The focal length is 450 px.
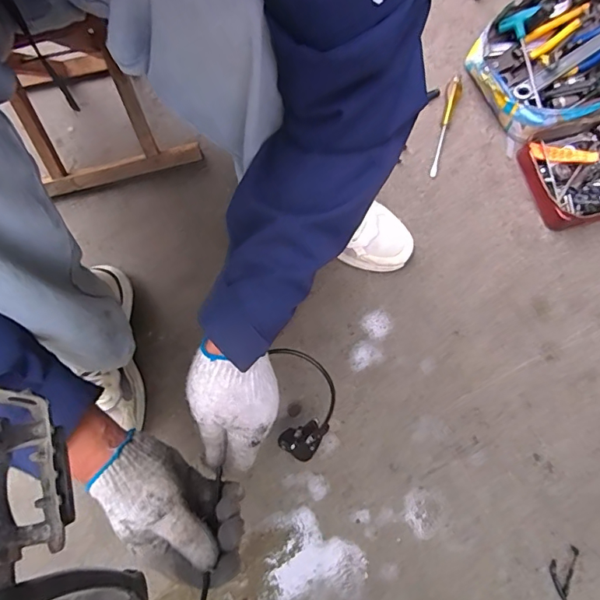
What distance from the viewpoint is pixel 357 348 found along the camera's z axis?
2.235 feet

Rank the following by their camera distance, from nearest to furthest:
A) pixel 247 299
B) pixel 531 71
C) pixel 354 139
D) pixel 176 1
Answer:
pixel 176 1
pixel 354 139
pixel 247 299
pixel 531 71

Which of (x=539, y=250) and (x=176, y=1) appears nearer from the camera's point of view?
(x=176, y=1)

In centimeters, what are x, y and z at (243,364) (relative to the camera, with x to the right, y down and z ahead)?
(-4.9, 5.6, 38.8)

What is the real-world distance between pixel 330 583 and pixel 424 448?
0.724 feet

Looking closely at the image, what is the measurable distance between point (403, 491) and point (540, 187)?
50.7 centimetres

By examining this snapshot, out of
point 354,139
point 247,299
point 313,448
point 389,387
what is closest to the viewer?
point 354,139

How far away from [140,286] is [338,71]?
1.724 feet

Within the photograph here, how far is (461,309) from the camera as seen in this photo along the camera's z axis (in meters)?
0.69

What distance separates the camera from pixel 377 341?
68.2 centimetres

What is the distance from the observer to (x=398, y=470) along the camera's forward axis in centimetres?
62.9

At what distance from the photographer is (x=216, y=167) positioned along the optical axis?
75.5 cm

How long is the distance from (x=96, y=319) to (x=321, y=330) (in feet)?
1.08

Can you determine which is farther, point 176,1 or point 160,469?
point 160,469

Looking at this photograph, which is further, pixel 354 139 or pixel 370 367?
pixel 370 367

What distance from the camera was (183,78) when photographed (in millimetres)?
331

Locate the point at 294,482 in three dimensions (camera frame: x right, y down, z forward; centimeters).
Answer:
(-0.7, 26.0, 63.7)

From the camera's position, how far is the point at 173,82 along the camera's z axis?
0.34 m

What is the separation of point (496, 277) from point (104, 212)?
634 mm

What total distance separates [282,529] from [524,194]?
0.64 m

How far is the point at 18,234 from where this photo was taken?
353 mm

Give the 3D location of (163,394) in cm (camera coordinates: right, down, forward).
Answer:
(-20.4, 14.2, 68.0)

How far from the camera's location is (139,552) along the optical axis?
1.300ft
